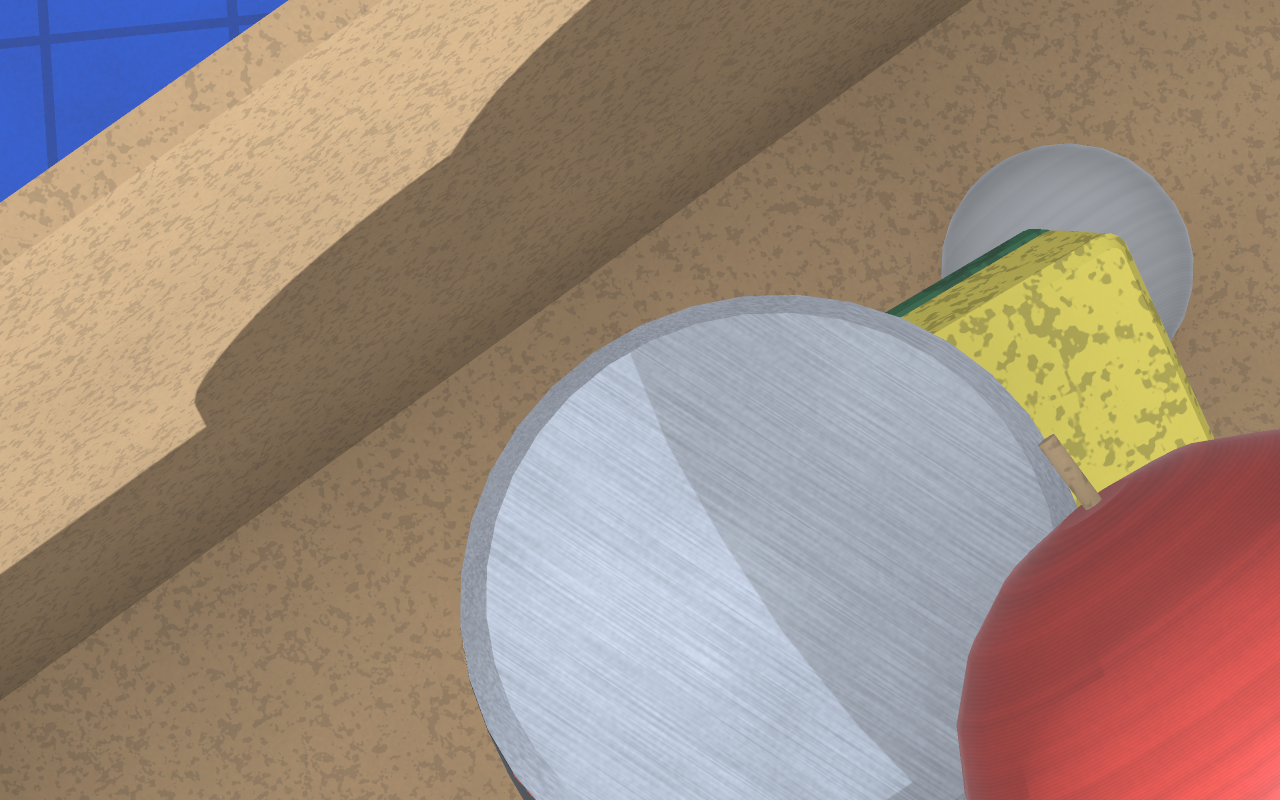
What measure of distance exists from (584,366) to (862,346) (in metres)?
0.038

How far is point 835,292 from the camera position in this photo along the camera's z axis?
80.0cm

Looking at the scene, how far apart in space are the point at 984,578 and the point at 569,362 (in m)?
0.156

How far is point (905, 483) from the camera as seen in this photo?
661 mm

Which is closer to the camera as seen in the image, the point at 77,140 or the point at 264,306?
the point at 264,306

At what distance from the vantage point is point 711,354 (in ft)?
2.195

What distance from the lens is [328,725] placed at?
782 mm

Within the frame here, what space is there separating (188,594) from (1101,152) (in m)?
0.162

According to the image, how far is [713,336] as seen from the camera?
26.37 inches

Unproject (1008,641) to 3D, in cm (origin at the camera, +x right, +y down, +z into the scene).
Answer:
(4.6, 3.0, 60.9)

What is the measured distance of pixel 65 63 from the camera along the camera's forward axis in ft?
2.683

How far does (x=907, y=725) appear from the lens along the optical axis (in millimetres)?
651

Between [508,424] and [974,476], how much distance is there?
150 millimetres

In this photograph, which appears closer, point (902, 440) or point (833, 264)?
point (902, 440)

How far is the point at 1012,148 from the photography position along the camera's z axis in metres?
0.806

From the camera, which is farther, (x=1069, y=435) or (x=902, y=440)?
(x=1069, y=435)

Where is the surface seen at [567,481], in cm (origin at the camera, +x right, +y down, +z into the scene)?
(-1.0, 1.1, 66.5)

